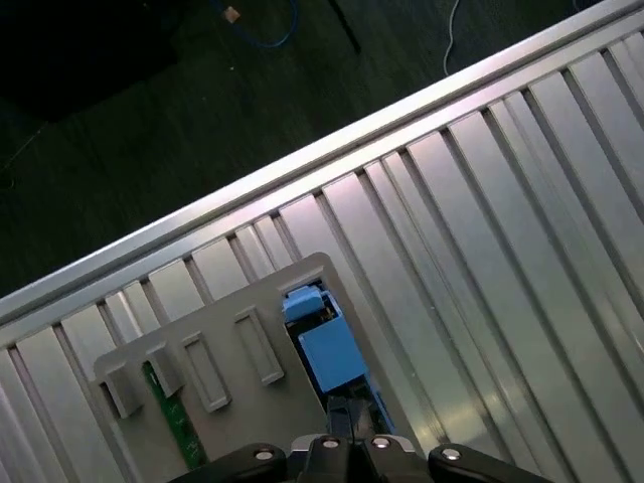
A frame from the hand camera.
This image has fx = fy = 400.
Hey, which is nearer the camera, the point at column 553, row 120 or the point at column 233, row 124?
Answer:
The point at column 553, row 120
Hey, which is nearer the camera, the point at column 554, row 190 or the point at column 242, row 115?
Answer:
The point at column 554, row 190
What depth would a depth sensor at the camera report for the point at column 510, row 127 in cm? Roughly is fine. Say it as you would aloud.
Answer:
Thirty-four centimetres
Estimate the camera's range to the point at column 502, row 415. (in cm) Roughly is fine. Say it as you would aloud.
Answer:
Thirty-two centimetres
How far off is the point at column 242, row 115 from the point at column 502, row 415 in cm? Roughly is fine. Say it as you would aloud.
Answer:
One hundred six centimetres
